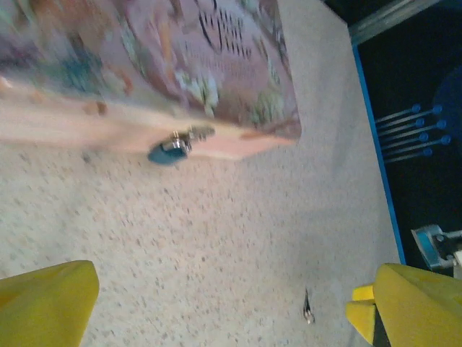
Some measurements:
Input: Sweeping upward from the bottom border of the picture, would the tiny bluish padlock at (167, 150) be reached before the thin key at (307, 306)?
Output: no
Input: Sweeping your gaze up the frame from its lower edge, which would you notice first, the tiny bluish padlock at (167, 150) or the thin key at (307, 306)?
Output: the thin key
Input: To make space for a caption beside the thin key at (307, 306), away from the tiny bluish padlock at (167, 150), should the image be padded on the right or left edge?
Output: right
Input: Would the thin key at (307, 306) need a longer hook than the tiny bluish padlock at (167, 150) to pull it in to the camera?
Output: yes
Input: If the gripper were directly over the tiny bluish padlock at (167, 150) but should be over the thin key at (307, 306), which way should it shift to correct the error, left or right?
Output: right
